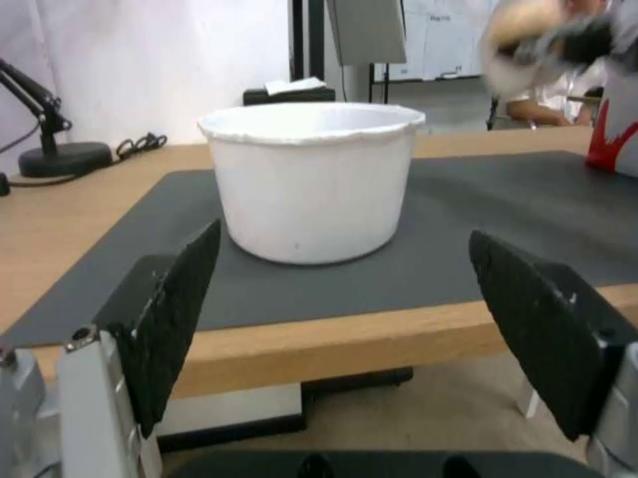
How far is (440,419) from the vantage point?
1.15 m

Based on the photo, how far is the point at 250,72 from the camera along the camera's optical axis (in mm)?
795

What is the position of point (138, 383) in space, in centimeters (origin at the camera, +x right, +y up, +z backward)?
(-4.5, -2.7, -8.0)

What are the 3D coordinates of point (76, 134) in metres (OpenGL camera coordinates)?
(-0.591, 0.192, -0.776)

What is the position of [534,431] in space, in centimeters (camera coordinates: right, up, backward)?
(75.0, -50.4, -110.8)

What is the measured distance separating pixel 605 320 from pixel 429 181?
459mm

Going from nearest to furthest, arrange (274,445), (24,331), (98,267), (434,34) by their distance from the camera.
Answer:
(24,331) → (98,267) → (274,445) → (434,34)

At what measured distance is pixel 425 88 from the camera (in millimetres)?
3040

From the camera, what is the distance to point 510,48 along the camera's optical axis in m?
0.29

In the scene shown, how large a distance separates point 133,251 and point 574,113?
7.644 feet

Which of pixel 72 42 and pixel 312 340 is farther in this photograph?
pixel 72 42

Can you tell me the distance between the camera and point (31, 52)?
0.69 m

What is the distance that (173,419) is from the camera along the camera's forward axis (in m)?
1.06

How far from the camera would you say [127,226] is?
1.276 feet

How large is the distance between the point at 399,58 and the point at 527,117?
0.82 metres

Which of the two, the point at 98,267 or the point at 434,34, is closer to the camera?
the point at 98,267

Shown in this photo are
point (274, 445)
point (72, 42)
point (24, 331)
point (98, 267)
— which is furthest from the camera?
point (274, 445)

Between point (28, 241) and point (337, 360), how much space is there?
37.4 centimetres

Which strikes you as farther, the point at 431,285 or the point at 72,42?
the point at 72,42

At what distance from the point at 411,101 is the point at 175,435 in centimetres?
281.7

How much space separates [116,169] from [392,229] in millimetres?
559

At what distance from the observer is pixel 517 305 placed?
101 mm

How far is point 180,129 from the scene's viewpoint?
806 mm
